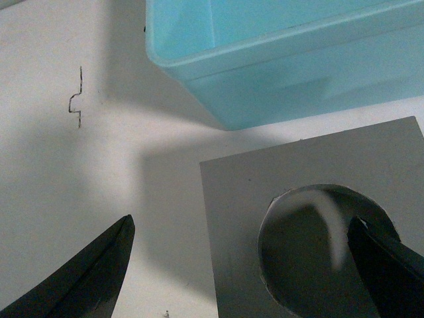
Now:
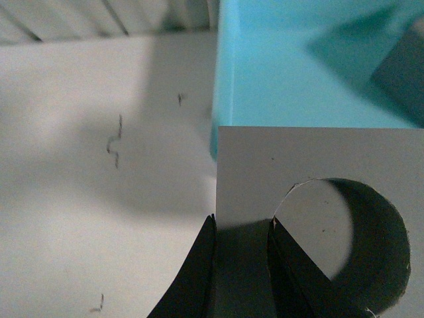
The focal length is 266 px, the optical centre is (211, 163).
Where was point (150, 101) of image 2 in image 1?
[112, 43]
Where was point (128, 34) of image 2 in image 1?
out of view
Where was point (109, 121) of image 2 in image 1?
[70, 77]
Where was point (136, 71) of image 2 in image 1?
[94, 14]
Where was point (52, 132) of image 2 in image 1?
[13, 103]
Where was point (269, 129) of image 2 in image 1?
moved
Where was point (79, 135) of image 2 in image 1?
[41, 100]
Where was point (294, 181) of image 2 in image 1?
moved
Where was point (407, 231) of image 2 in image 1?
moved
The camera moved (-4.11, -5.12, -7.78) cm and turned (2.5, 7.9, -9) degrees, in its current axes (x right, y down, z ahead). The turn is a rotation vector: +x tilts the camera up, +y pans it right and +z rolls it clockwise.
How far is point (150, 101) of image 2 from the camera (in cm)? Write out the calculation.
In image 1: (112, 43)
Lens distortion: small
With the camera's turn undone = (112, 43) rotated by (-2.5, -7.9, 9) degrees = (91, 33)
Parallax in y = 33 - 101 = -68 px
Pixels from centre = 33 - 163 = -130 px
Depth = (focal length * move down - pixels from centre * move ahead) / parallax = (266 * (-5.12) - (-130) * (-7.78)) / (-68) = (-1361.92 - 1011.4) / (-68) = -2373.32 / (-68) = 34.9 cm
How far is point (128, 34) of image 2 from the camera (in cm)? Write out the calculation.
In image 1: out of view, so can't triangulate
Depth ≈ 38.2 cm
